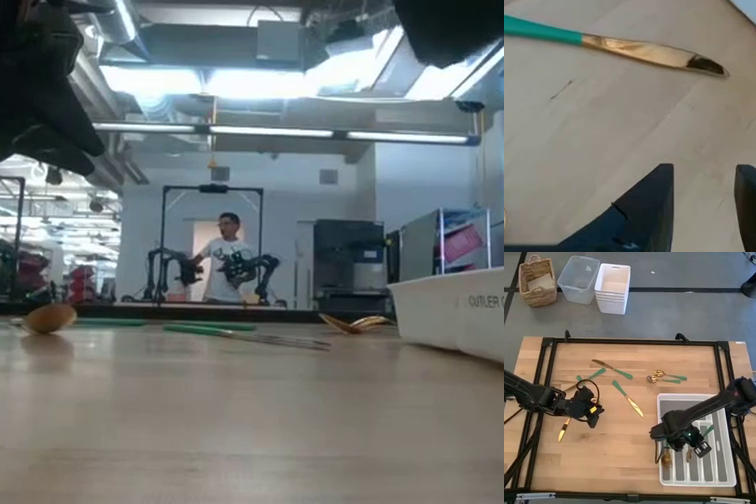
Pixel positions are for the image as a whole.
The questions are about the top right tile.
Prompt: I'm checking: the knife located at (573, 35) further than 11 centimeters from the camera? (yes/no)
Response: Yes

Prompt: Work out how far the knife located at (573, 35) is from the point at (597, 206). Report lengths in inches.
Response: 5.0 inches

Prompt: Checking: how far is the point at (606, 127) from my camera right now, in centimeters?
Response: 24.7 centimeters

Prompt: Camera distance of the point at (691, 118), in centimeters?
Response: 27.2 centimeters

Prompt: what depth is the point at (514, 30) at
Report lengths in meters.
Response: 0.248 meters

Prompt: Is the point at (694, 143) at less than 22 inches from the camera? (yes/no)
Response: Yes

